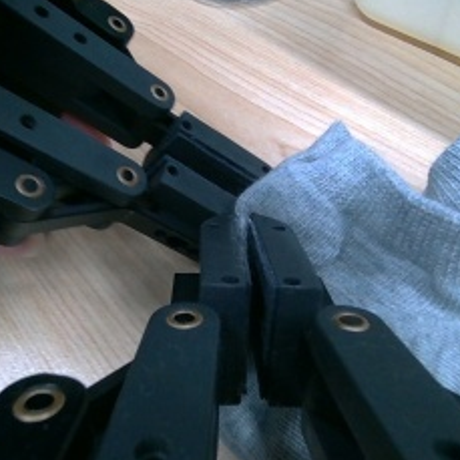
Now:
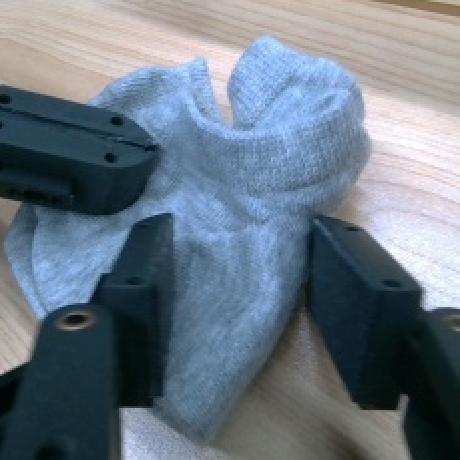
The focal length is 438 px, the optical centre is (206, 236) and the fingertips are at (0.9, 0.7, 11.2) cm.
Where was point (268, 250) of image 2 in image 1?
out of view
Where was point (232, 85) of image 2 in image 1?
[445, 161]
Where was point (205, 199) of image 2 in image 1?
[389, 282]
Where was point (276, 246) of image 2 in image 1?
out of view
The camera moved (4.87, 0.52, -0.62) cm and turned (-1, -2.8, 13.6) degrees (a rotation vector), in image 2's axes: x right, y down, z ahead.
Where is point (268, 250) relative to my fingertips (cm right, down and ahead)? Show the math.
Same point in image 1: out of view, so can't triangulate
Depth ≈ 8.9 cm
Right of the camera = (x − centre x) × depth ÷ focal length = (268 − 206) × 8.9 ÷ 438 = 1.3 cm
Down from the camera = (y − centre y) × depth ÷ focal length = (250 − 236) × 8.9 ÷ 438 = 0.3 cm
From the fingertips = (right, down, depth) − fingertips = (1.3, 0.3, 8.9) − (0.9, 0.7, 11.2) = (0.4, -0.4, -2.3) cm
Between the fingers? maybe
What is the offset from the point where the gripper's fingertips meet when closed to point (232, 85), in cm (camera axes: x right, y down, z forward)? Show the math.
Same point in image 1: (445, 161)
Lens distortion: small
With the camera's turn undone = (445, 161) rotated by (1, 2.8, -13.6) degrees = (448, 93)
Shift in x = 448 − 232 = 216 px
Pixels from centre = 448 − 206 = 242 px
Depth = (focal length × move right − pixels from centre × move ahead) ÷ shift = (438 × 4.87 − 242 × (-0.62)) ÷ 216 = (2133.06 − (-150.04)) ÷ 216 = 2283.1 ÷ 216 = 10.6 cm
Right of the camera = (x − centre x) × depth ÷ focal length = (232 − 206) × 10.6 ÷ 438 = 0.6 cm
Down from the camera = (y − centre y) × depth ÷ focal length = (85 − 236) × 10.6 ÷ 438 = -3.7 cm
From the fingertips = (right, down, depth) − fingertips = (0.6, -3.7, 10.6) − (0.9, 0.7, 11.2) = (-0.3, -4.4, -0.6) cm
Between the fingers? no
